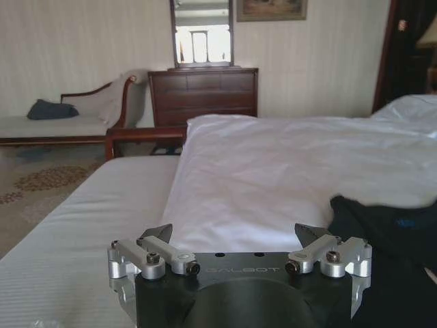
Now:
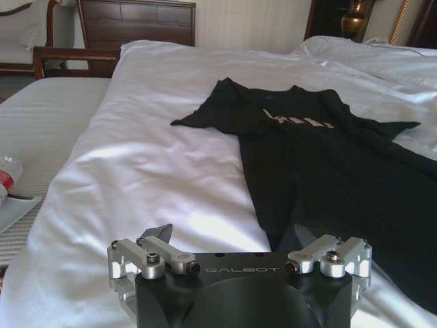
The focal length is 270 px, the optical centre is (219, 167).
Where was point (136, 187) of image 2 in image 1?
out of view
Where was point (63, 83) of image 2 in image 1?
[130, 165]
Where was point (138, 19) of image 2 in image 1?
[202, 88]
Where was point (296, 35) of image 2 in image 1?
[365, 89]
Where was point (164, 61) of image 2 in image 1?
[238, 147]
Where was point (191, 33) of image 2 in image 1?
[253, 96]
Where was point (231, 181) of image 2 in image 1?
out of view
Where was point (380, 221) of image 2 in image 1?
out of view
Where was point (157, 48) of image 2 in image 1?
[226, 125]
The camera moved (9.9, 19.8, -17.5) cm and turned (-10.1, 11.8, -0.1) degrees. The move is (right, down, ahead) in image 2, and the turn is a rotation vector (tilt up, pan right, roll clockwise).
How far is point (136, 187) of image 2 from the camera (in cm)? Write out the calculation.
Same point in image 1: out of view, so can't triangulate
Estimated depth: about 34.7 cm
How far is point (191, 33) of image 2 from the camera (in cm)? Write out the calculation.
Same point in image 1: (253, 96)
Lens distortion: small
With the camera's turn undone = (253, 96) rotated by (10.1, -11.8, 0.1) degrees = (198, 42)
Parallax in y = 42 - 33 = 9 px, too small to triangulate
Estimated depth: about 291.5 cm
